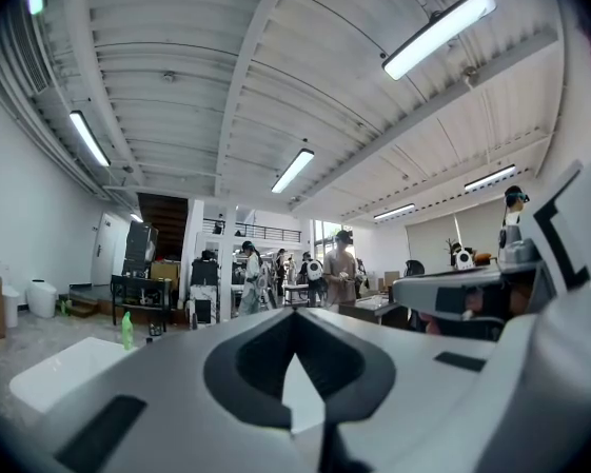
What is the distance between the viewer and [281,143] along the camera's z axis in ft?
6.574

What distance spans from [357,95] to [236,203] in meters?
2.980

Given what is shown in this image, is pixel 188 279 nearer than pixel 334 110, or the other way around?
pixel 334 110

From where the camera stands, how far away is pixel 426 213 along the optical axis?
13.577 ft

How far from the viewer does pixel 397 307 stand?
1.630 m

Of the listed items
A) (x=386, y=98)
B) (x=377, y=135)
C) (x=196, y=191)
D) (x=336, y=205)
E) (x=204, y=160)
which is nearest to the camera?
(x=386, y=98)

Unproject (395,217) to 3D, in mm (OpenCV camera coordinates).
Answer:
(3460, -635, 4935)

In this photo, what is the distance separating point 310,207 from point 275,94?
3.107 metres

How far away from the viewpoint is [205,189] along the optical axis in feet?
9.760

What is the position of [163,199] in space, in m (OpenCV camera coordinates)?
(-2.990, -0.815, 2.933)

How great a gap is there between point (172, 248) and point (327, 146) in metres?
3.916

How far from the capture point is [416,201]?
12.417 ft

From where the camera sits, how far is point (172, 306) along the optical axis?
7.996 feet

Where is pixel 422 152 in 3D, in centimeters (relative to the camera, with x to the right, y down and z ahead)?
(205.1, -133.6, 194.8)

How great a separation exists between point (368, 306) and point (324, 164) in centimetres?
216.9

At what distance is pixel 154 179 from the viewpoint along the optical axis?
8.006ft

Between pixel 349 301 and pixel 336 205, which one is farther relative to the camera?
pixel 336 205

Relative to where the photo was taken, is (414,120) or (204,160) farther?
(204,160)

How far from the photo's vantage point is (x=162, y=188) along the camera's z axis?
254.0cm

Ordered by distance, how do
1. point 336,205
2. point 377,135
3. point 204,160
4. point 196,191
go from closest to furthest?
point 377,135, point 204,160, point 196,191, point 336,205

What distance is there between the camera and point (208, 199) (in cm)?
311.7

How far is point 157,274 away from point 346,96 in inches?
153.53

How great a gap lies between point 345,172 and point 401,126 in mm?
1070
